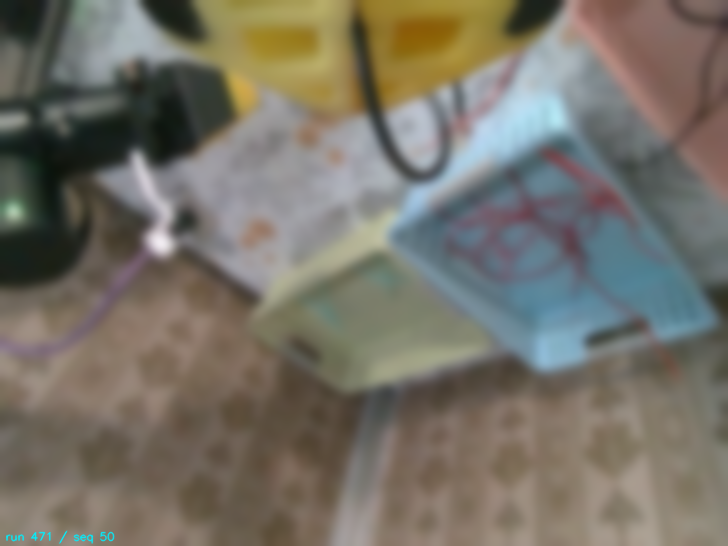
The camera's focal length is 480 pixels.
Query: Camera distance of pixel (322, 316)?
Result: roughly 769 millimeters
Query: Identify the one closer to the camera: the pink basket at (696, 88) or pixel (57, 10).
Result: the pink basket at (696, 88)
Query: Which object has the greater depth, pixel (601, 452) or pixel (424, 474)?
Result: pixel (424, 474)
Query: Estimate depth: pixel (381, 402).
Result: roughly 916 millimeters
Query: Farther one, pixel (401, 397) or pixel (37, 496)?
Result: pixel (401, 397)
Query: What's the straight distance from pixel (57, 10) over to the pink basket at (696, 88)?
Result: roughly 614 millimeters
